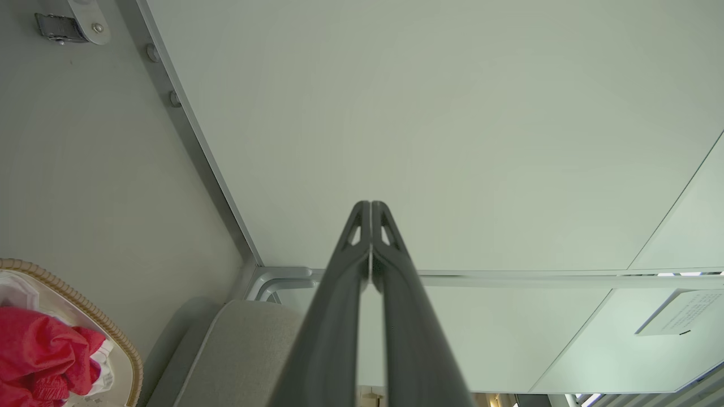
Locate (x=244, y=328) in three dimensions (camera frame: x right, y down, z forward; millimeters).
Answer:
(-268, 307, 619)

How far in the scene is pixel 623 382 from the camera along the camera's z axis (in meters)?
1.047

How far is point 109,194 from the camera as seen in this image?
484 mm

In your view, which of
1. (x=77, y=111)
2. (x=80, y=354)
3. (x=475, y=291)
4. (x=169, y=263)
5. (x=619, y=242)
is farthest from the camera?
(x=475, y=291)

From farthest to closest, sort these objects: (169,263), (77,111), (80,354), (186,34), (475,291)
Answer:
(475,291) > (169,263) > (186,34) > (77,111) > (80,354)

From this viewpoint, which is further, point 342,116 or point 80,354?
point 342,116

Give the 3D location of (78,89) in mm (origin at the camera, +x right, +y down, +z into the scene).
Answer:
(-470, -174, 430)

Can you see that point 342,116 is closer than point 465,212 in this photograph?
Yes

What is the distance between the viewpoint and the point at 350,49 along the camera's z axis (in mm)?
501

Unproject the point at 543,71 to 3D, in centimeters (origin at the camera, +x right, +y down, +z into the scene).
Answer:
(32.5, -22.0, 48.1)

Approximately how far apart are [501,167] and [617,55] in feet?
0.891

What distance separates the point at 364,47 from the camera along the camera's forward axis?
49.6 centimetres

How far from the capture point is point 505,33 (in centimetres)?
45.6

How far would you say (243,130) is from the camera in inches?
24.21

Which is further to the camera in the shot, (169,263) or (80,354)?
(169,263)

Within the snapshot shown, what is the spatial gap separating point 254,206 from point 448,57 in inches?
23.15

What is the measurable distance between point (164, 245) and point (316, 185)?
364 millimetres

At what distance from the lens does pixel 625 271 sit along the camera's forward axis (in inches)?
29.47

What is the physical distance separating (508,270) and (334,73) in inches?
28.39

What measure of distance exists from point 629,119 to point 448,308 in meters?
0.709

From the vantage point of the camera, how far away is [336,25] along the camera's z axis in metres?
0.478

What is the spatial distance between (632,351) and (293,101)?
4.617ft

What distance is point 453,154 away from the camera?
23.80 inches
